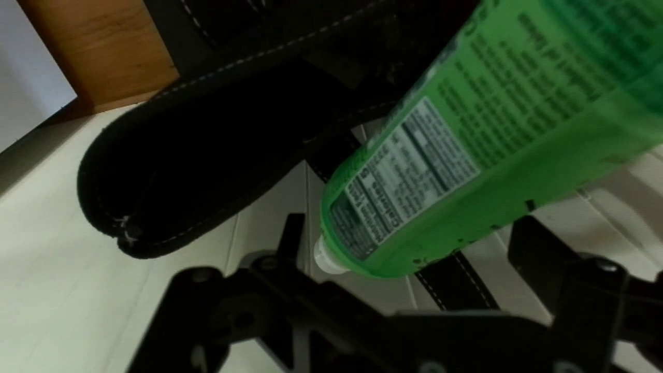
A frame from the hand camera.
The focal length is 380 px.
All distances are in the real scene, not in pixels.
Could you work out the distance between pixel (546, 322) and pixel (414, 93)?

About 209 mm.

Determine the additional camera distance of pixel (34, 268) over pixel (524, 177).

About 330 mm.

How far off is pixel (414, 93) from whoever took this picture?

About 129 mm.

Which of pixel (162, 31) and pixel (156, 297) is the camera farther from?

Pixel (162, 31).

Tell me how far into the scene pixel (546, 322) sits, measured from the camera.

About 254 mm.

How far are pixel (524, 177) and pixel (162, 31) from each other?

About 438 mm.

